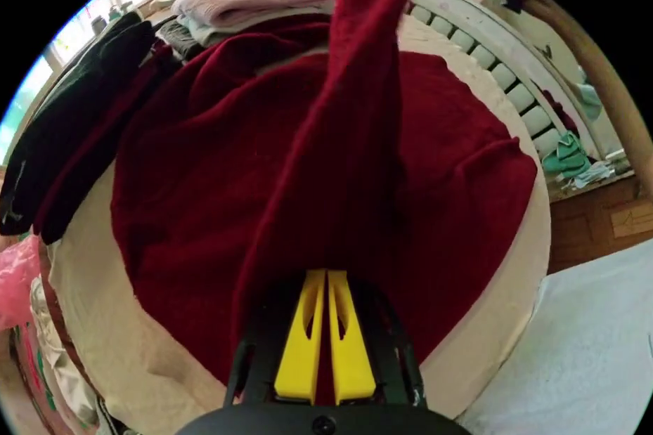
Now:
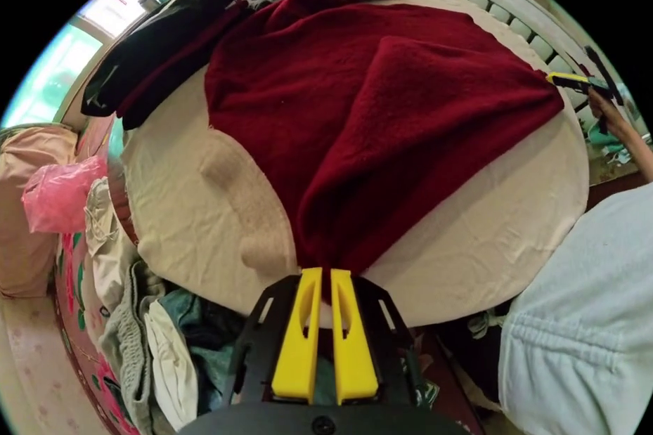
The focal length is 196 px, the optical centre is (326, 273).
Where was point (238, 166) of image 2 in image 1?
[187, 367]
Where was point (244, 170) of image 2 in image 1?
[195, 372]
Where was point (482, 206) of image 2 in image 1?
[440, 361]
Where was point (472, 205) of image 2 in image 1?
[430, 365]
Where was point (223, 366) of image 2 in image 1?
out of view
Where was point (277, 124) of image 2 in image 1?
[218, 316]
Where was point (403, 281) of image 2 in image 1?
out of view
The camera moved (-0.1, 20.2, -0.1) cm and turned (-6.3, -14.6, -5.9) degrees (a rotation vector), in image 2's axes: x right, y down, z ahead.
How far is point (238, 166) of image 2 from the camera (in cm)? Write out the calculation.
Match in image 1: (187, 367)
Lens distortion: too large to triangulate
Depth ≈ 21.2 cm
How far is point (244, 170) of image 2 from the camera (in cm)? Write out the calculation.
Match in image 1: (195, 372)
Lens distortion: too large to triangulate
Depth ≈ 21.2 cm
